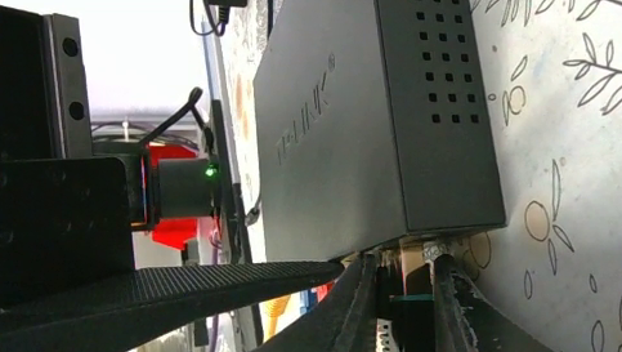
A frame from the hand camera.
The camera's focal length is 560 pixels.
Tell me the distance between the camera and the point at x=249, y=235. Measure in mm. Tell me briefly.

Maybe 517 millimeters.

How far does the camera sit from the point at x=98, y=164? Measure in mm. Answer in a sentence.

That's 191 millimeters.

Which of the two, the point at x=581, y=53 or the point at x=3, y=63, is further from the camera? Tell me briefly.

The point at x=3, y=63, I'd say.

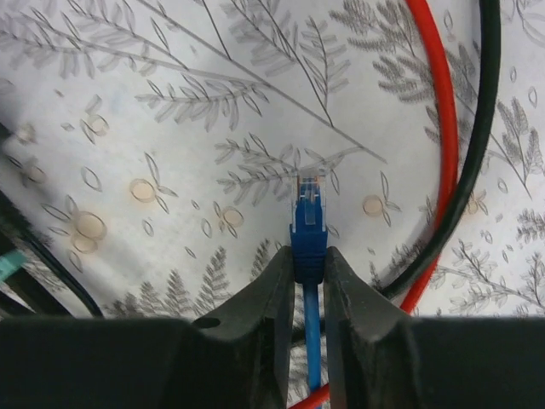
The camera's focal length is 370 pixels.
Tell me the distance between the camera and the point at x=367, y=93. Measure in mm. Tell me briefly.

Maybe 134 millimeters.

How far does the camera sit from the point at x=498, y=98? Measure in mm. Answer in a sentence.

That's 136 millimeters.

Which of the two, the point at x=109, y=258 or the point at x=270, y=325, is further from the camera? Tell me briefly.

The point at x=109, y=258, I'd say.

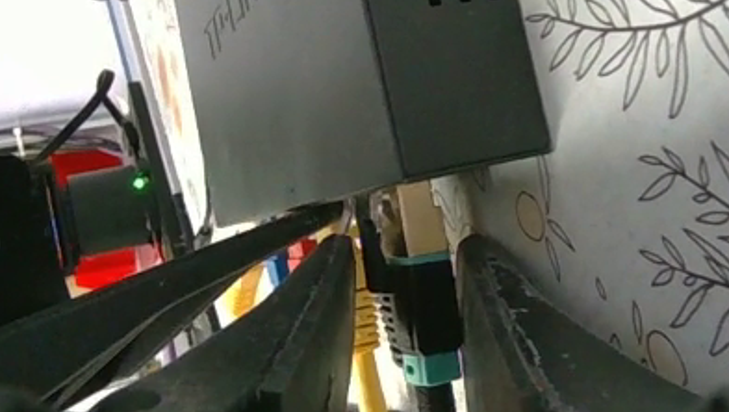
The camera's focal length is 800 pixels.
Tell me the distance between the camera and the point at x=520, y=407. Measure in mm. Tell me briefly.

Maybe 70 millimeters.

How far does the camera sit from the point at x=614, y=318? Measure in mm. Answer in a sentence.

That's 116 millimeters.

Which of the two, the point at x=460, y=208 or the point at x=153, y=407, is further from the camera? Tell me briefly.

The point at x=460, y=208, I'd say.

